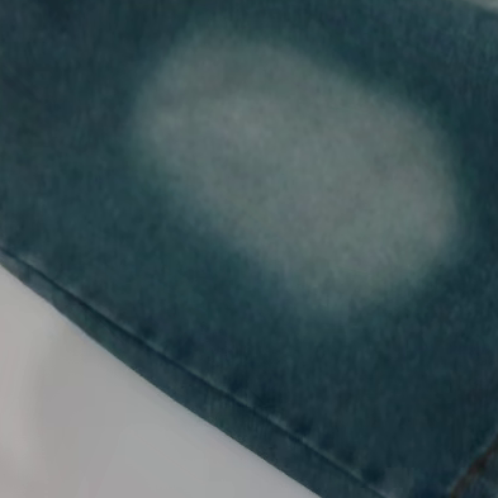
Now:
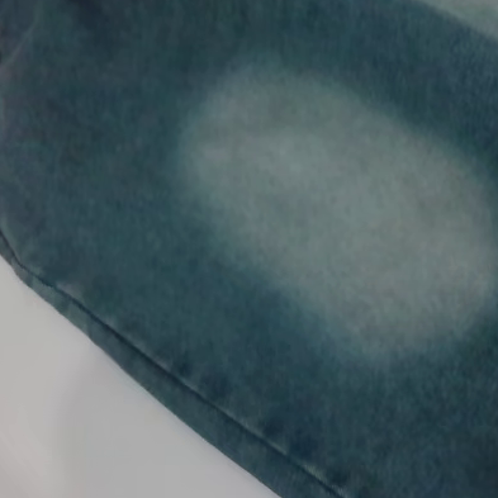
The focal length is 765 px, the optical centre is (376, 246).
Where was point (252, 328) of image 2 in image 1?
[214, 289]
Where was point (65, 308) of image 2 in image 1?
[28, 278]
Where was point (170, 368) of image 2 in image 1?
[135, 331]
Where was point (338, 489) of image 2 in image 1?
[303, 438]
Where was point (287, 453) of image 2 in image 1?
[252, 406]
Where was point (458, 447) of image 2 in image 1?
[416, 390]
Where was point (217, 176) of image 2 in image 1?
[173, 142]
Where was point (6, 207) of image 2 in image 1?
out of view
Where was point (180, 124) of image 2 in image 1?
[135, 93]
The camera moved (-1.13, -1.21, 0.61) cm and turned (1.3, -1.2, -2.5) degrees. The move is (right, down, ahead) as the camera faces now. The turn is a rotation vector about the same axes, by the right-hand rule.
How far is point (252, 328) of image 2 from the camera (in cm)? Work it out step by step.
In image 1: (214, 289)
Lens distortion: small
With the camera's turn undone = (214, 289) rotated by (-1.3, 1.2, 2.5) degrees = (228, 299)
Disparity in y = 299 - 328 = -29 px
Pixels from centre = 299 - 246 = 53 px
Depth = (focal length · move down - pixels from centre · move ahead) / disparity = (765 · (-1.21) - 53 · 0.61) / (-29) = (-925.65 - 32.33) / (-29) = -957.98 / (-29) = 33.0 cm
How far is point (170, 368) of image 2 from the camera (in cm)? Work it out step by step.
In image 1: (135, 331)
Lens distortion: small
With the camera's turn undone = (135, 331) rotated by (-1.3, 1.2, 2.5) degrees = (148, 338)
Disparity in y = 338 - 368 = -30 px
Pixels from centre = 338 - 246 = 92 px
Depth = (focal length · move down - pixels from centre · move ahead) / disparity = (765 · (-1.21) - 92 · 0.61) / (-30) = (-925.65 - 56.12) / (-30) = -981.77 / (-30) = 32.7 cm
